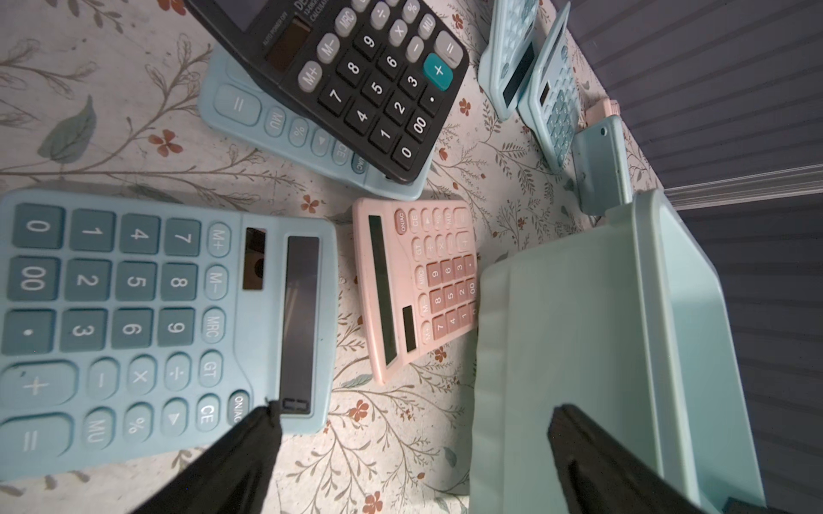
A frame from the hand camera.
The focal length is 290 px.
sideways and up-down end effector shift to the black calculator @ (x=355, y=75) (millimeters; use signs: + is right and up): -33, 101
sideways offset of the blue calculator @ (x=133, y=312) from fingertips (millimeters; count right as positive): -139
the pink calculator @ (x=413, y=285) along-axis offset from the jaw tips (millimeters): 135
depth to the blue calculator @ (x=133, y=312) (millimeters): 145
